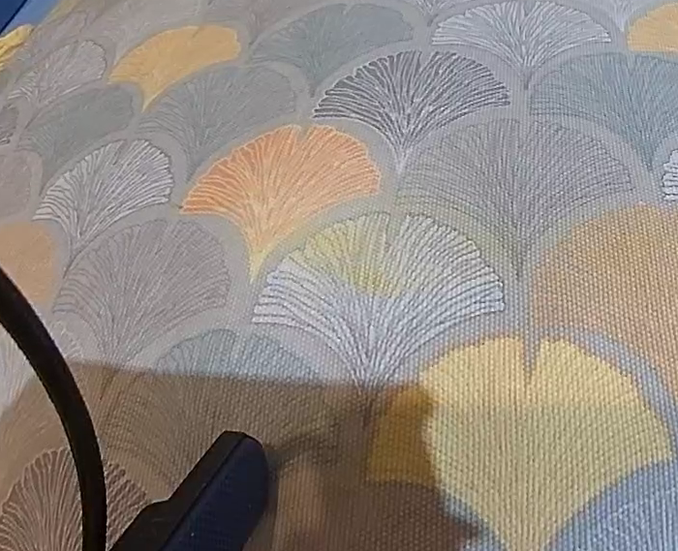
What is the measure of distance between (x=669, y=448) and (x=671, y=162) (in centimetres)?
7.6

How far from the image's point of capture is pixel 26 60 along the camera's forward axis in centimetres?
25.4

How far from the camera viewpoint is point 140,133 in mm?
189

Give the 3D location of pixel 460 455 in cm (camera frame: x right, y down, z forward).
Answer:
(2.2, 3.4, 10.8)

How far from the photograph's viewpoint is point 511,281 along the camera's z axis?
4.93 inches

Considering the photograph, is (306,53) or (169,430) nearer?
(169,430)

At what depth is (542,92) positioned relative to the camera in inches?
6.13

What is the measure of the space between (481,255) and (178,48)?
0.499 ft

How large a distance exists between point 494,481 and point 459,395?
1.9cm

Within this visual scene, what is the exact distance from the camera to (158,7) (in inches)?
9.48

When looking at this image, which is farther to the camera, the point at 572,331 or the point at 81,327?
the point at 81,327

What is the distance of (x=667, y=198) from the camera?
126 millimetres

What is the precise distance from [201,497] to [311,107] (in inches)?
4.65

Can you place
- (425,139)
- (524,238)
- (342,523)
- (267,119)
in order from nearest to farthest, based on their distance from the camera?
(342,523)
(524,238)
(425,139)
(267,119)

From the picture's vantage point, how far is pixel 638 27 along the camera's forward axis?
6.45 inches

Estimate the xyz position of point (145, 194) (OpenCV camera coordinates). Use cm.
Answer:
(-5.9, -2.3, 17.1)

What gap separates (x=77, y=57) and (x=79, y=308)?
0.140 m

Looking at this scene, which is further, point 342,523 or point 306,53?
point 306,53

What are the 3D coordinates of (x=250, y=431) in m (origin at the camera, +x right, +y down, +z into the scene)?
(-0.020, 0.032, 0.122)

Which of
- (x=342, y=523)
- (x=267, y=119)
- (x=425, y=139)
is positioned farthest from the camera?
(x=267, y=119)

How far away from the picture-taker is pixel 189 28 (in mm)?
221

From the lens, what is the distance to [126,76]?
214mm
